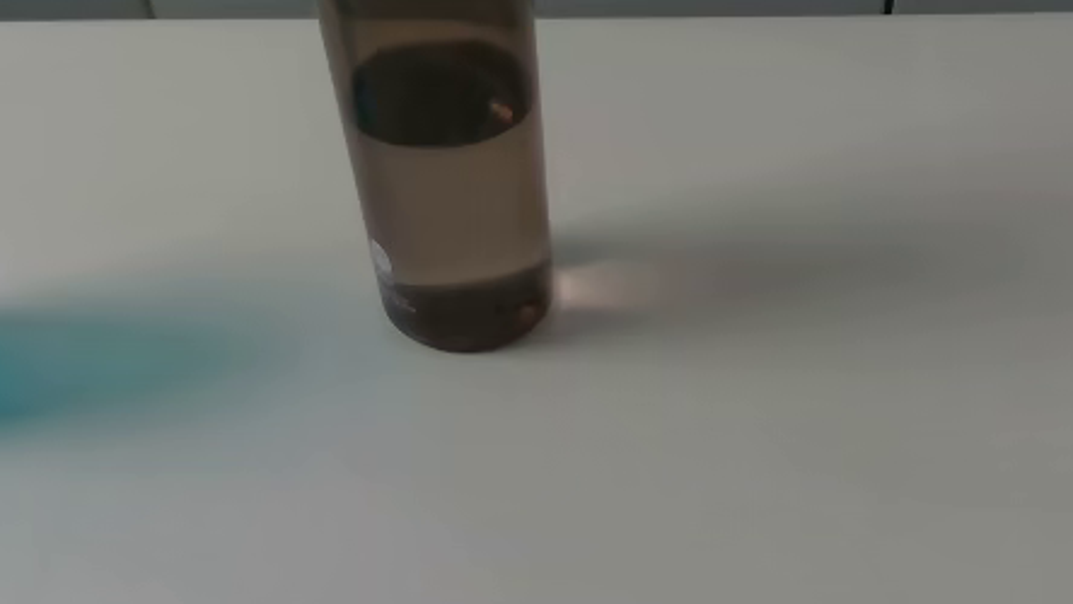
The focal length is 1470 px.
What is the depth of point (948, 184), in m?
0.524
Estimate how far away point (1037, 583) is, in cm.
40.6
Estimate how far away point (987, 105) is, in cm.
55.3
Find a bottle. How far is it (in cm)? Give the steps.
Pixel: (474, 216)
Endpoints: (342, 114), (538, 100)
Span in the image = sqrt((538 - 342)**2 + (114 - 100)**2) = 196 px
Actual span ~ 5.4 cm
Distance from the camera = focal length * actual span / span in the image = 1470 * 5.4 / 196 = 40.5 cm
